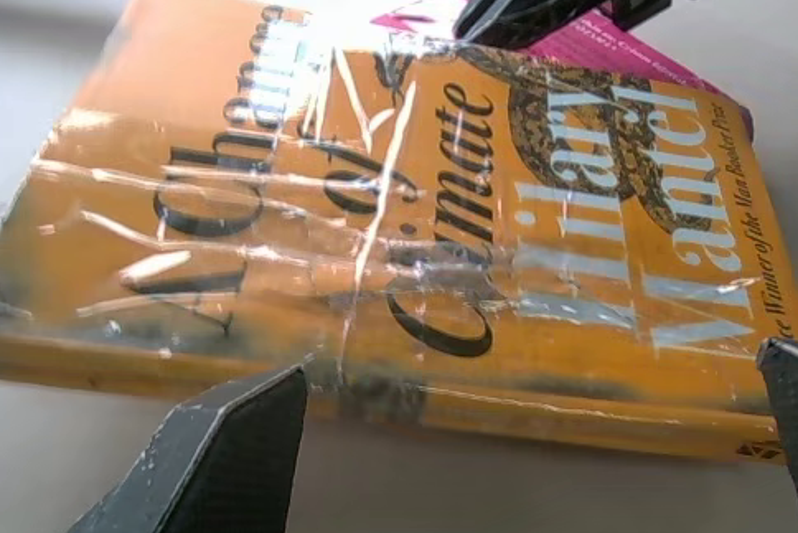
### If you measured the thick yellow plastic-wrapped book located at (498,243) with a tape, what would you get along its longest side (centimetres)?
21.6

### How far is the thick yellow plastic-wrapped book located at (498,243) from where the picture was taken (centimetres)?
18.6

